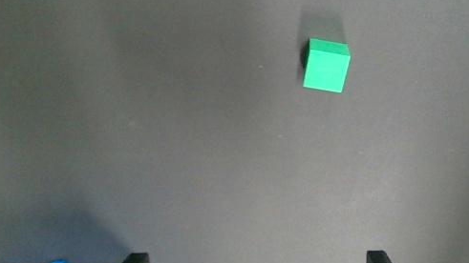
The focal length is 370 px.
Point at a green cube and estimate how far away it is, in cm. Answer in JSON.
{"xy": [328, 65], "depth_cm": 32.7}
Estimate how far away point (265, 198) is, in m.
0.448
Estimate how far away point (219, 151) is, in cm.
41.7
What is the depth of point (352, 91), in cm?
37.0
